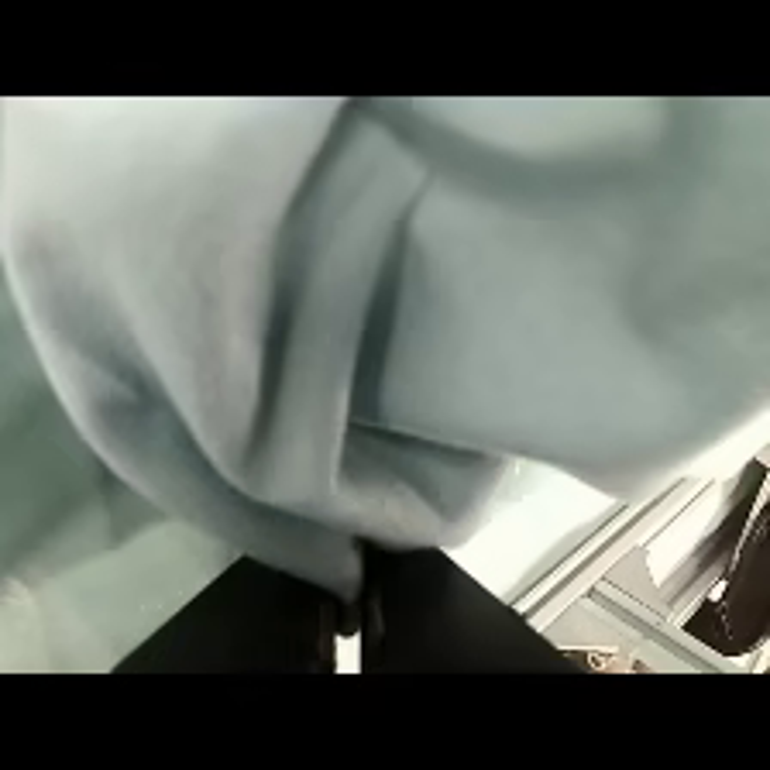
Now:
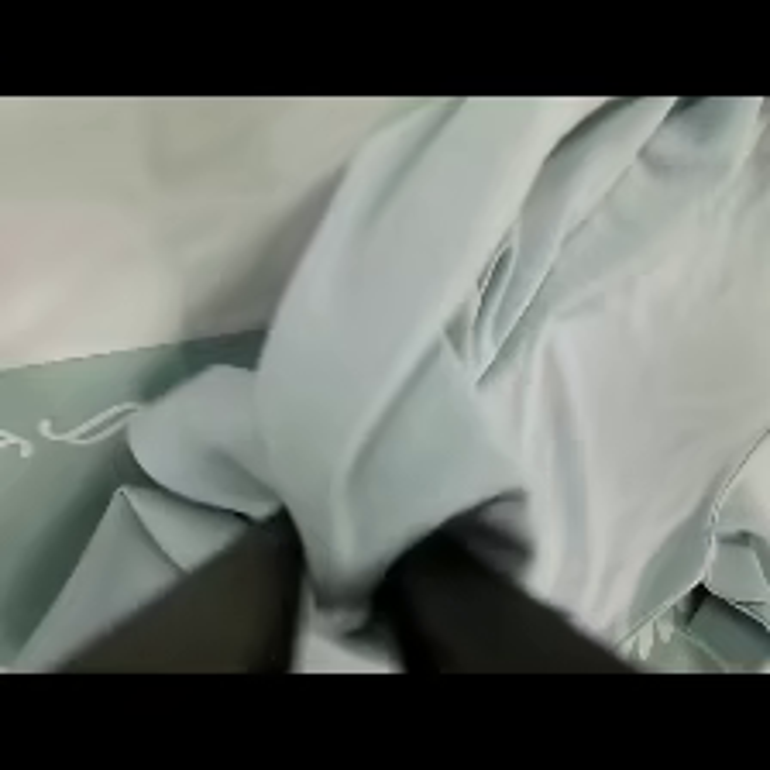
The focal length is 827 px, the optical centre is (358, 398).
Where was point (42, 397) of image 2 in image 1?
out of view
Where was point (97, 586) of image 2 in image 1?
out of view
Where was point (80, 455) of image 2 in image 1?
out of view
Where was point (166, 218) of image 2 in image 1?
out of view
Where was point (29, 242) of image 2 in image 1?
out of view
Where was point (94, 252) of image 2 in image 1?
out of view
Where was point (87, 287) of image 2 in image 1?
out of view
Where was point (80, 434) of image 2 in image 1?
out of view
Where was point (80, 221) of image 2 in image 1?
out of view
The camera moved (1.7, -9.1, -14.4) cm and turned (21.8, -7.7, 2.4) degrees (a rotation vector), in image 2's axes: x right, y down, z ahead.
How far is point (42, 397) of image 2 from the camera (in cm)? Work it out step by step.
In image 1: out of view, so can't triangulate
Depth ≈ 21.4 cm
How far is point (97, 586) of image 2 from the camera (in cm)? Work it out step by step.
In image 1: out of view, so can't triangulate
Depth ≈ 22.1 cm
